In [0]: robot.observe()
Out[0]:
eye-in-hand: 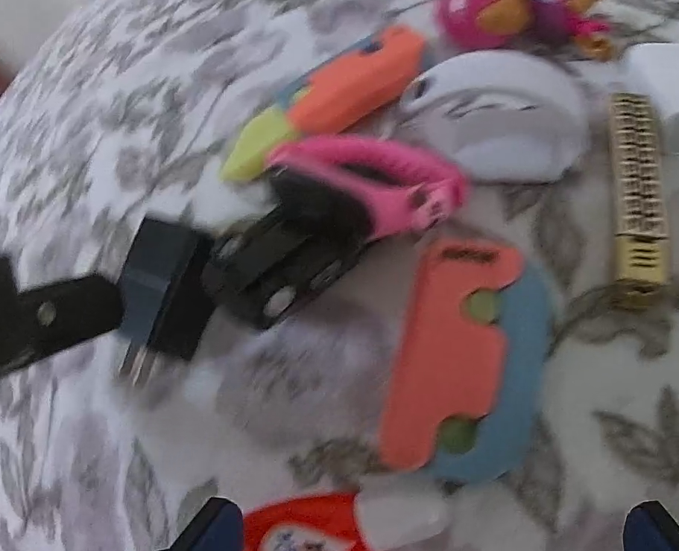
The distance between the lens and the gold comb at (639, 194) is 123 mm.
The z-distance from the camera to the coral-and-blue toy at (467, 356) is 122 mm.
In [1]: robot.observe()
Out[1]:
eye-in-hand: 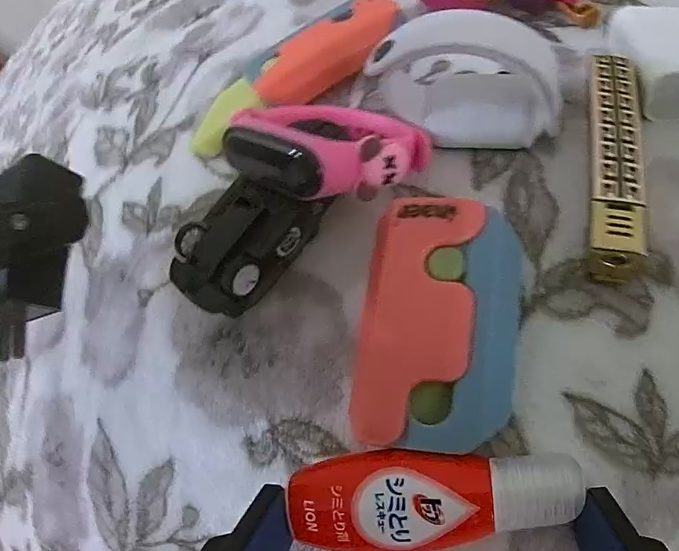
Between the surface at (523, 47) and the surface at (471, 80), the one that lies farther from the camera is the surface at (471, 80).
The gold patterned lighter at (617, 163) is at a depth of 113 mm.
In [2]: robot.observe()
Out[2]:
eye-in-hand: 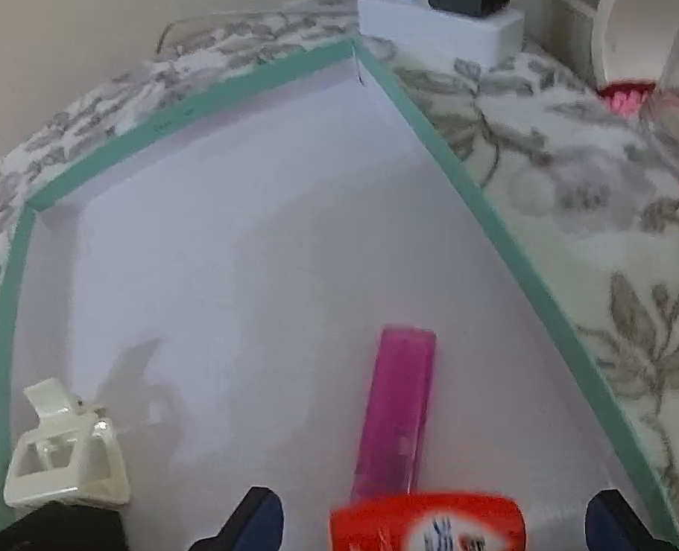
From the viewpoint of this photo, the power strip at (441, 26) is 272 mm away.
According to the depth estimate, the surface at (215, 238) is 219 mm from the camera.
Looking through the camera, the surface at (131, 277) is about 221 mm away.
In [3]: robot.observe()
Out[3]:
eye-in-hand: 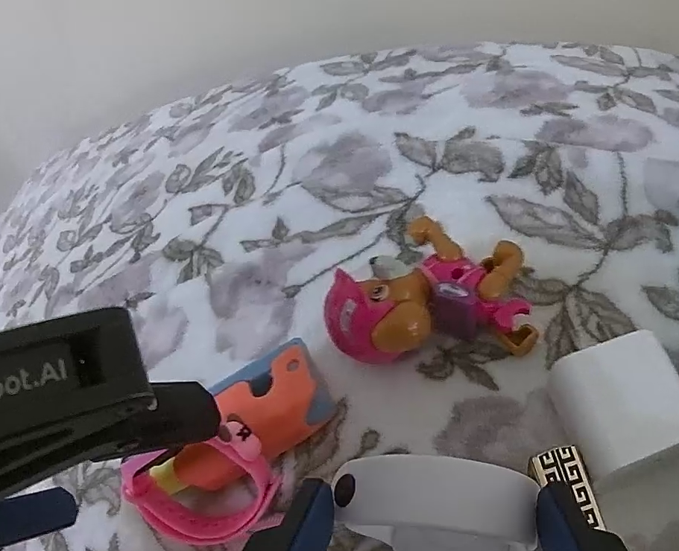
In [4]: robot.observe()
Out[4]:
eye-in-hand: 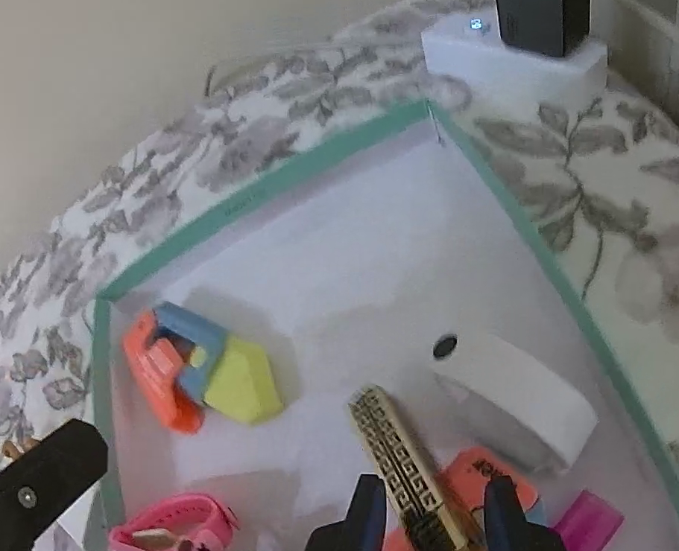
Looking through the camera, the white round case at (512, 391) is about 123 mm away.
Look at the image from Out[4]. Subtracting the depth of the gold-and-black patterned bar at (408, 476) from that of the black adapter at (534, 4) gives 60 mm.
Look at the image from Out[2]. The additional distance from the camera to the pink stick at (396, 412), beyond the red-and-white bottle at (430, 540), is 42 mm.
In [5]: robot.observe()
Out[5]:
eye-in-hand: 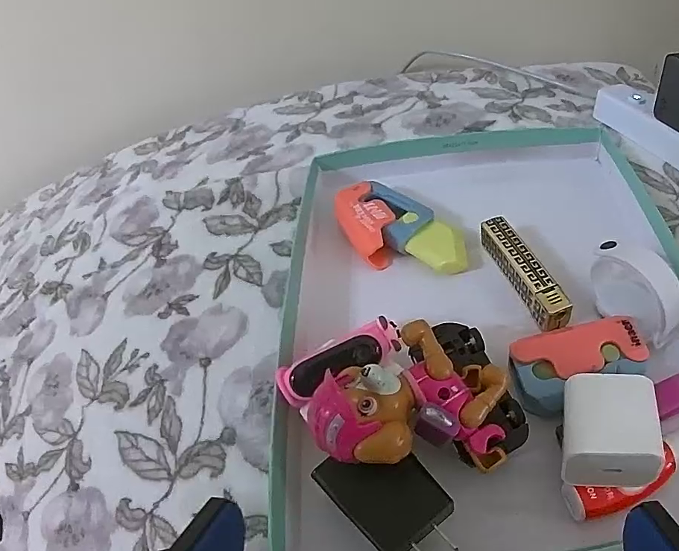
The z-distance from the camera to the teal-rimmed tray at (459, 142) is 343 mm.
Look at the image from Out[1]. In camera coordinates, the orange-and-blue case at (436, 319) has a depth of 115 mm.
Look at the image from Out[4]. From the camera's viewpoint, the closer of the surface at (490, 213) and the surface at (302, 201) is the surface at (490, 213).
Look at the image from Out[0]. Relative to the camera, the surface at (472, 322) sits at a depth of 126 mm.
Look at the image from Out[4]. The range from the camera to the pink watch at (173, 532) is 164 mm.
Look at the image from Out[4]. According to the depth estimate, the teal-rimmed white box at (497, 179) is 190 mm from the camera.
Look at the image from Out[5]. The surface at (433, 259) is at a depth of 278 mm.
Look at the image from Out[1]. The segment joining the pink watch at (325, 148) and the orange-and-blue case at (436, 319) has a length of 58 mm.
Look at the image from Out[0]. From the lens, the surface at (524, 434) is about 112 mm away.
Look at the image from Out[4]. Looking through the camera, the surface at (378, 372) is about 194 mm away.
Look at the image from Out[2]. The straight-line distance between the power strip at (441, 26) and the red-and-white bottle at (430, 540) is 296 mm.
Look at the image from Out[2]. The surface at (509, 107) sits 239 mm from the camera.
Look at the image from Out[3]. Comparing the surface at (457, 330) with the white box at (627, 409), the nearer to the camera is the white box at (627, 409).
